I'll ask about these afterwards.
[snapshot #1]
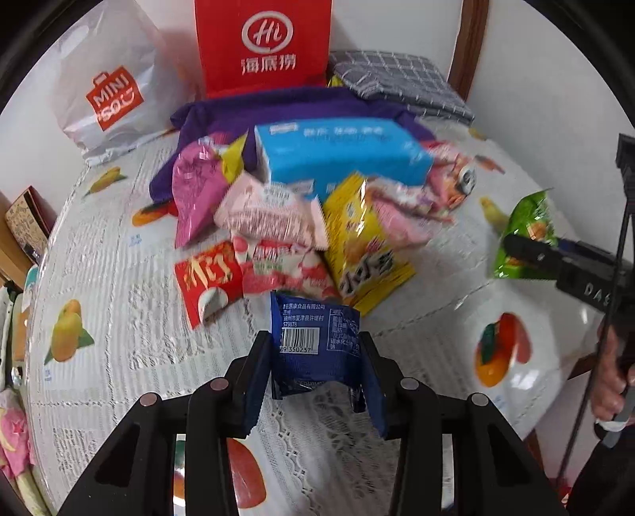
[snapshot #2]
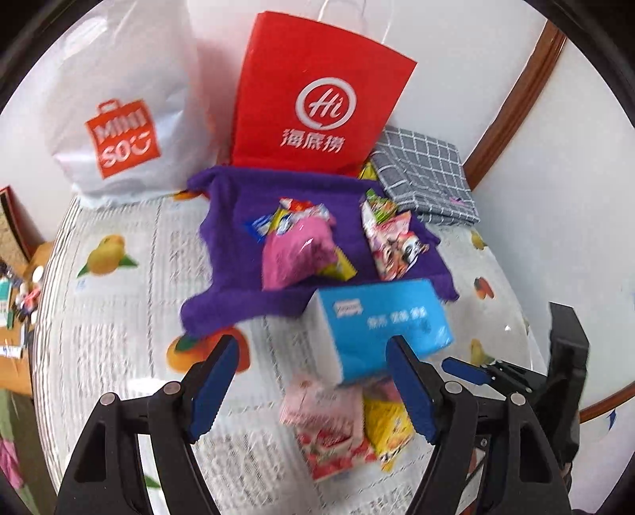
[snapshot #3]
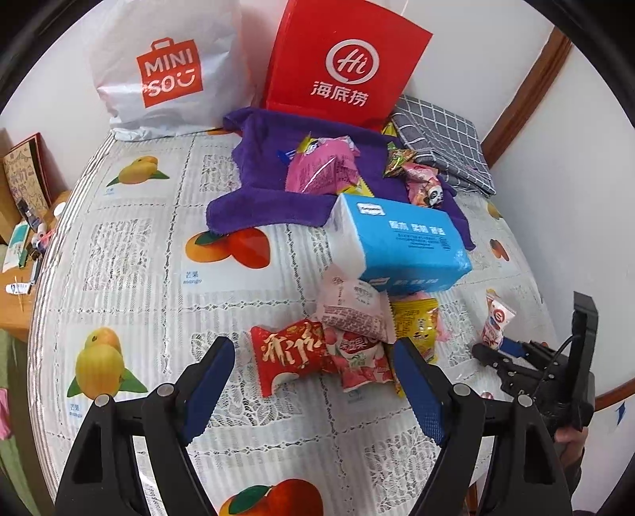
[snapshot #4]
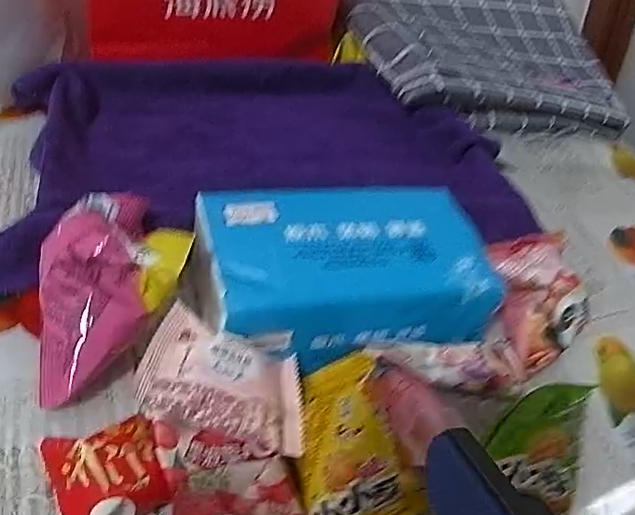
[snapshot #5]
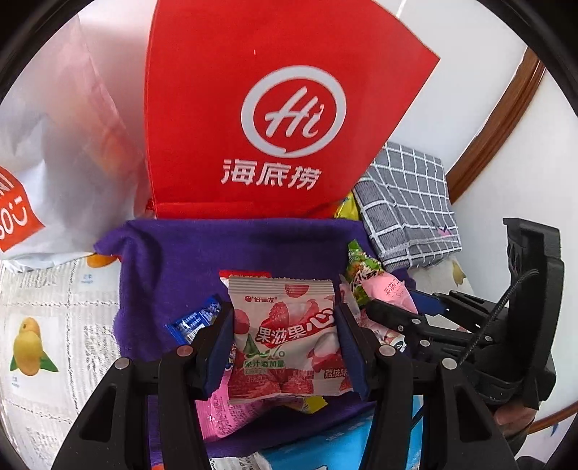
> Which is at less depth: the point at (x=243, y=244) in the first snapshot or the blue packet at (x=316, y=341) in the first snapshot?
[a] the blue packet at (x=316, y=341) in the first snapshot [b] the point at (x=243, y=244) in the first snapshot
a
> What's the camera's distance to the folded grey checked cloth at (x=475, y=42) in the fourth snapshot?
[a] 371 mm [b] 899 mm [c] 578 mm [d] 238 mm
c
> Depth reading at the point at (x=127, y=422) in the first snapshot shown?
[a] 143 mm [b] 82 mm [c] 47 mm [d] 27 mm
c
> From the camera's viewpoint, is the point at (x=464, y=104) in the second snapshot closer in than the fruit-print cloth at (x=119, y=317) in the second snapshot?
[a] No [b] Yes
a
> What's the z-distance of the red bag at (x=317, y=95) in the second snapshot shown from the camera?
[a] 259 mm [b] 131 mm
a
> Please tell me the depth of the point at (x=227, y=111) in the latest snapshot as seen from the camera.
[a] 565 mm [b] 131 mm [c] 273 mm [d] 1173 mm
b
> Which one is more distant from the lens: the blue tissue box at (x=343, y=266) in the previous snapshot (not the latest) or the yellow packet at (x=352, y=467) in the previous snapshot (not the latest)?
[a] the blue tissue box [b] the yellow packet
a
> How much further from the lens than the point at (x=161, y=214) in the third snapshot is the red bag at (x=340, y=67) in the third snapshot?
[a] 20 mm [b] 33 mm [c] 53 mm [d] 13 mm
c
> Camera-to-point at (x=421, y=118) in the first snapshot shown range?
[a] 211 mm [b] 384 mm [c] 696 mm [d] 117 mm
b
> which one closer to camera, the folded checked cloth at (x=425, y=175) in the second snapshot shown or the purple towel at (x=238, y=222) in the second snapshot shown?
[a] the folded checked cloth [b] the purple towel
b
